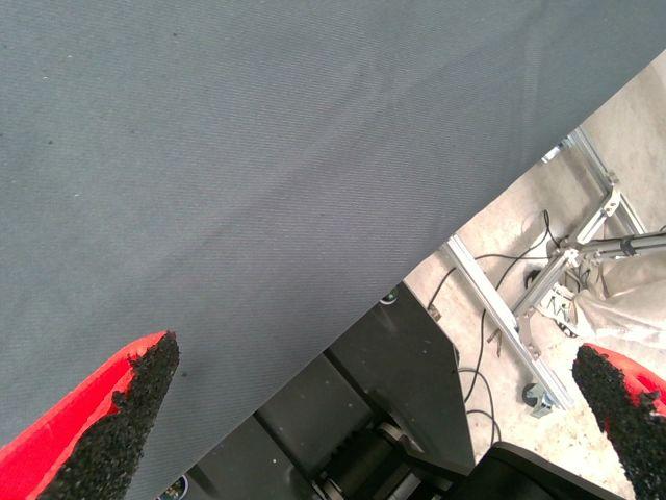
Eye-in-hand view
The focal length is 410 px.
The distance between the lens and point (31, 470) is 5.8 cm.
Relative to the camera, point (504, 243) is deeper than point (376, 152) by 105.3 cm.
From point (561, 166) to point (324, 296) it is 144.4 cm.
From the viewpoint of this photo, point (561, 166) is 135.2 cm away.
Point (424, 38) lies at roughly 19.2 cm from the camera.
